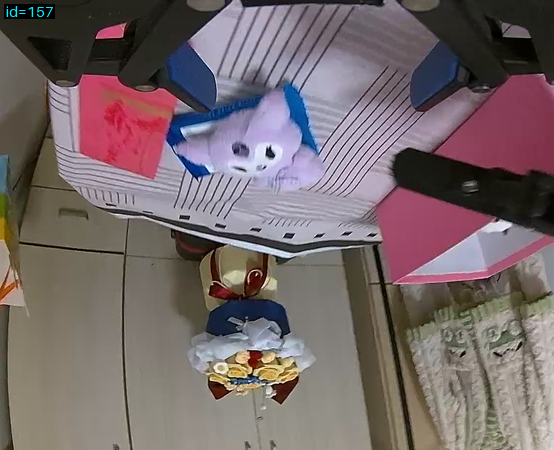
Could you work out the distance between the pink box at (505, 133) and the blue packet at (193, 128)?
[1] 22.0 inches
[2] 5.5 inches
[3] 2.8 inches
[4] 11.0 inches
4
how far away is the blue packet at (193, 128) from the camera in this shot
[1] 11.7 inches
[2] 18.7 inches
1
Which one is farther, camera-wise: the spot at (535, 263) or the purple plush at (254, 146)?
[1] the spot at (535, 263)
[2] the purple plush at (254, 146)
1
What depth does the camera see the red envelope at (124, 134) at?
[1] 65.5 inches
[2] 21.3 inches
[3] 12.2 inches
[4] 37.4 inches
3
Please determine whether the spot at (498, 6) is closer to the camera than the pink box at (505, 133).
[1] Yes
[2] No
1
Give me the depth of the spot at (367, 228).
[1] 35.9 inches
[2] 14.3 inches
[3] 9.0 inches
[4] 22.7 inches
4
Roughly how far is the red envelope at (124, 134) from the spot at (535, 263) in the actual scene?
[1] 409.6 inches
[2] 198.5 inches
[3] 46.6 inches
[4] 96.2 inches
3
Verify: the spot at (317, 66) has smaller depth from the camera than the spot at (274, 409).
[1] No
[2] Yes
2
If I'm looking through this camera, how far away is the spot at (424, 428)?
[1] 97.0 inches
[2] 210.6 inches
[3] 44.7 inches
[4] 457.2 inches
3
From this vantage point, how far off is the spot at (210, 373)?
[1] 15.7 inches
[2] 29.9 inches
2
